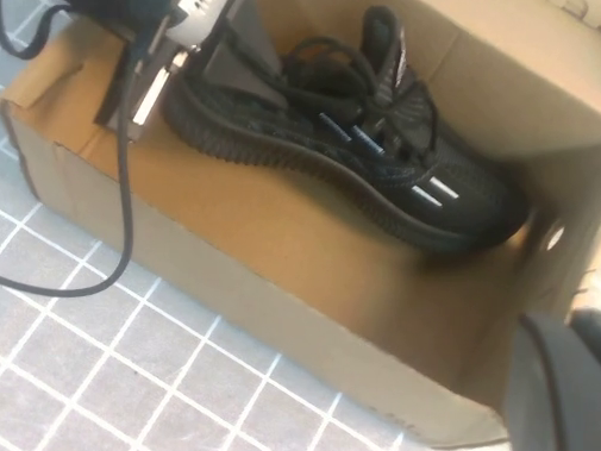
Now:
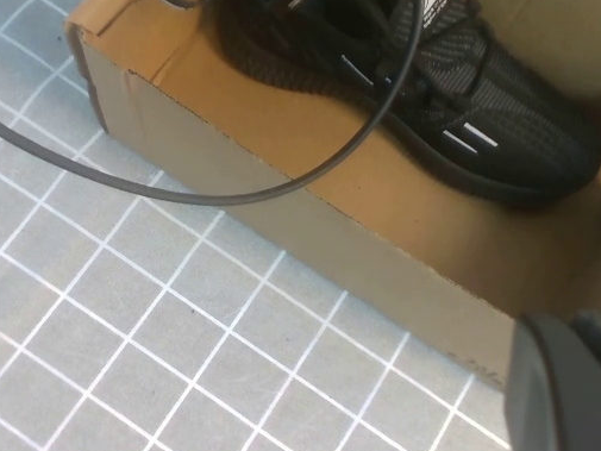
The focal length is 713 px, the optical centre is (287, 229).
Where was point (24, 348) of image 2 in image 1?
out of view
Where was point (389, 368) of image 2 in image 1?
[328, 419]
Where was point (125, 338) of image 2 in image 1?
[68, 403]
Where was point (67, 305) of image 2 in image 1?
[10, 372]
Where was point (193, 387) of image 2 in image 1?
[137, 448]
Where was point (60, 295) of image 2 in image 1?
[3, 363]
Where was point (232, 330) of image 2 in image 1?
[175, 389]
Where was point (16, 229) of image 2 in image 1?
out of view
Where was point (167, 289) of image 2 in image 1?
[109, 353]
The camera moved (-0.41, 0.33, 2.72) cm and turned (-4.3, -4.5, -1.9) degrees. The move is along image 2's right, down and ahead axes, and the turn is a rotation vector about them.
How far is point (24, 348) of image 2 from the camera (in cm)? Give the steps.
In image 1: out of view, so can't triangulate
Depth by eye ≈ 43.2 cm
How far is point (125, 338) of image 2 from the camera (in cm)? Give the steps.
In image 1: (68, 403)
Lens distortion: small
With the camera's turn undone = (68, 403) rotated by (4.3, 4.5, 1.9) degrees = (126, 338)
Disparity in x = 126 - 125 = 1 px, too small to triangulate
Depth by eye ≈ 44.0 cm
